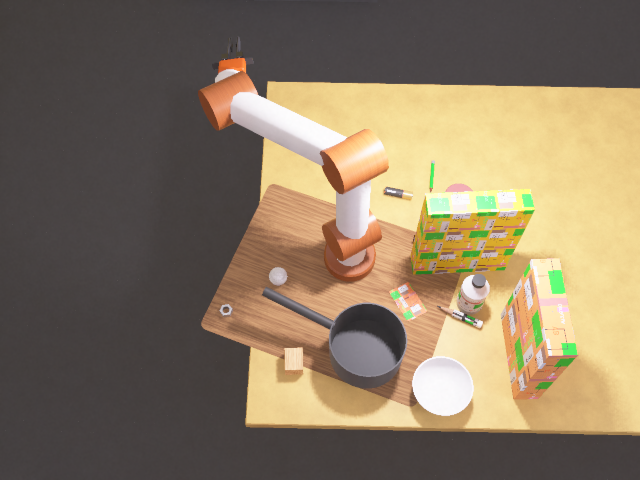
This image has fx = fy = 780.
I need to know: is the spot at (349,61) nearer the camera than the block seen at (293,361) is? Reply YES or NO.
NO

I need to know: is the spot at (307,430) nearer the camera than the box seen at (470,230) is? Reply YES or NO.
NO

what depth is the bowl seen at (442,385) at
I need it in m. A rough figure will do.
~1.7 m

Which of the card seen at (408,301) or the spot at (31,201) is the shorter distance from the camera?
The card seen at (408,301)

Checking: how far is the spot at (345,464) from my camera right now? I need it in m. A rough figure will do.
~2.3 m

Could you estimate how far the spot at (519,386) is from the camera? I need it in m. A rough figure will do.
~1.7 m

